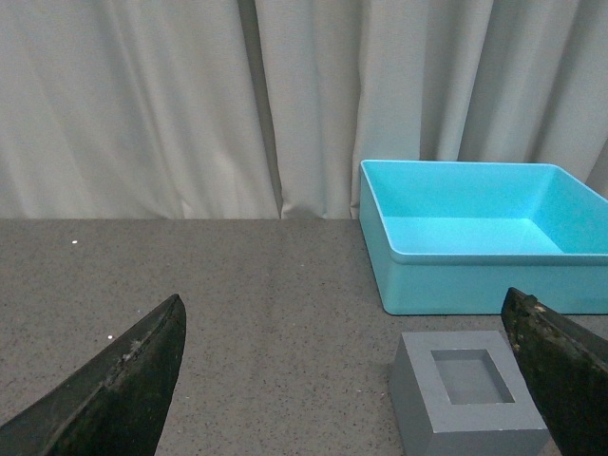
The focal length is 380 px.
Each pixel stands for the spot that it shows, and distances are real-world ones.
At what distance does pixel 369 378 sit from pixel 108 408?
357mm

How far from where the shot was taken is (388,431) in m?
0.342

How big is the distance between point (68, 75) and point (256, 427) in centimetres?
49.3

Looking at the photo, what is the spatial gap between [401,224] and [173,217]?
0.379 metres

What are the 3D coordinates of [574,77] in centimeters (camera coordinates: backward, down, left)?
(-55.8, -23.3, -40.2)

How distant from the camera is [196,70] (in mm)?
508

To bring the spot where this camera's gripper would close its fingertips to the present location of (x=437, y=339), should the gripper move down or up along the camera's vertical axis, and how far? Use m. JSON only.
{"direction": "down", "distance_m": 0.074}

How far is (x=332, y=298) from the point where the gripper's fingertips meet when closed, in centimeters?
38.8

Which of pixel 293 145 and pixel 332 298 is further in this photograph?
pixel 293 145

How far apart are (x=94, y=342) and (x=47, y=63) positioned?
1.194ft

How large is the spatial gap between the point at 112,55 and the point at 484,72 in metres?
0.519

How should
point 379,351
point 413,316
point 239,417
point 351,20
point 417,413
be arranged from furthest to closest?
point 351,20 > point 413,316 > point 379,351 > point 239,417 > point 417,413

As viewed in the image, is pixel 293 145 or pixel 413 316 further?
pixel 293 145

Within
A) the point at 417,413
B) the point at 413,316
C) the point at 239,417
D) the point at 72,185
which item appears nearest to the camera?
the point at 417,413

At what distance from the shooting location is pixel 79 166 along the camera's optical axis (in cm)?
57.1

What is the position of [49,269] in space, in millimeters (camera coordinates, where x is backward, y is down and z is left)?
(-516, 48, 348)

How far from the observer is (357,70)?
1.741 ft

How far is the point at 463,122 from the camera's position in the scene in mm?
559

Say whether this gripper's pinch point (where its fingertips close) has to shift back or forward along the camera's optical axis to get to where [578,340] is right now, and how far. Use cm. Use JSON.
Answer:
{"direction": "back", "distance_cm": 2.6}

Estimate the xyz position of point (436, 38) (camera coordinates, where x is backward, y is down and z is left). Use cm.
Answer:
(-50.5, -26.3, -17.9)

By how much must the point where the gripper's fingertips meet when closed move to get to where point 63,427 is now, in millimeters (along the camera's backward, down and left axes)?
(43, 12, 48)

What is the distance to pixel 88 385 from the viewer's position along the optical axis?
66mm

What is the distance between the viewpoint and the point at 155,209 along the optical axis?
618 mm

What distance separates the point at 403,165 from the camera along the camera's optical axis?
23.45 inches

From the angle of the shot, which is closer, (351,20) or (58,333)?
(58,333)

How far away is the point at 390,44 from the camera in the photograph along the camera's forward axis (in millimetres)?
485

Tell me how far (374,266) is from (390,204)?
0.159m
